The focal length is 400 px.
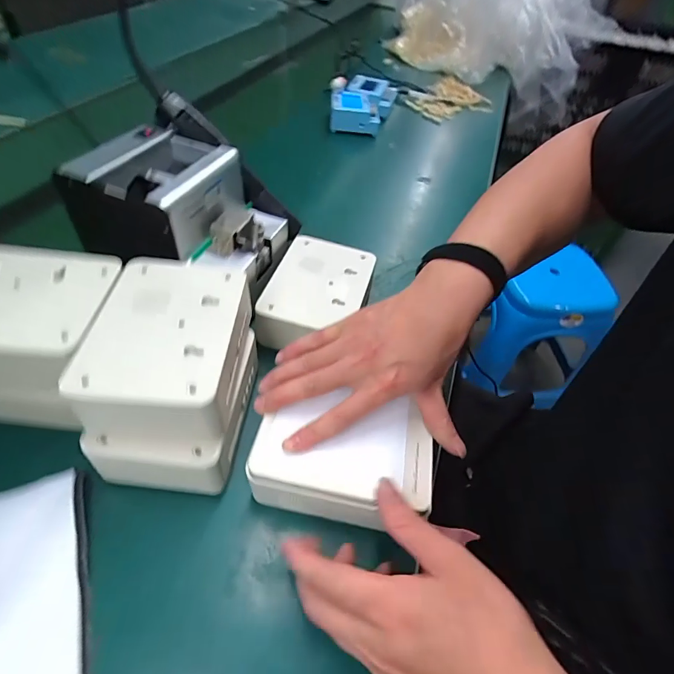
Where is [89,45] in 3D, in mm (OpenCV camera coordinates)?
(-665, -786, 1068)

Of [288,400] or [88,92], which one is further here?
[88,92]

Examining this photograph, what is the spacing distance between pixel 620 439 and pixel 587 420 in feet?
0.087

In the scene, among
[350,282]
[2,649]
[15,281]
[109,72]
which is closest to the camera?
[2,649]

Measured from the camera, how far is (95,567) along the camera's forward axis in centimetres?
29.7

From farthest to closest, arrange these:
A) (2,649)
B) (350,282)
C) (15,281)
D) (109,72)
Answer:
1. (109,72)
2. (350,282)
3. (15,281)
4. (2,649)

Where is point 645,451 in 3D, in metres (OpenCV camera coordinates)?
(0.249, 0.092, 0.319)

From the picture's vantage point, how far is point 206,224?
403 mm

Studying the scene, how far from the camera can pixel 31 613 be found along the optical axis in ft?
0.888

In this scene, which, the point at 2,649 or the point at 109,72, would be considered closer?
the point at 2,649

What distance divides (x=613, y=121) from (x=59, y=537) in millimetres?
544

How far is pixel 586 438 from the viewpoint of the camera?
13.31 inches

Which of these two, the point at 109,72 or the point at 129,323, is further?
the point at 109,72

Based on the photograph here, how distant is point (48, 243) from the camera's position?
1.819 feet

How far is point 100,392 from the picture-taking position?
259mm

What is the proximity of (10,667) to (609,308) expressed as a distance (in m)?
1.134

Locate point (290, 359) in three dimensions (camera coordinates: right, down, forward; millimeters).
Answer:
(-39, 19, 335)

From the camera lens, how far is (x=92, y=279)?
32.9cm

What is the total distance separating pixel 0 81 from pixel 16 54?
0.128 m

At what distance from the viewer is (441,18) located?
1.069m

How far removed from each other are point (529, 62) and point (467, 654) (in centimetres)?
137.2

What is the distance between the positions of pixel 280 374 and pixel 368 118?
67.5 cm

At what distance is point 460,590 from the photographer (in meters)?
0.220
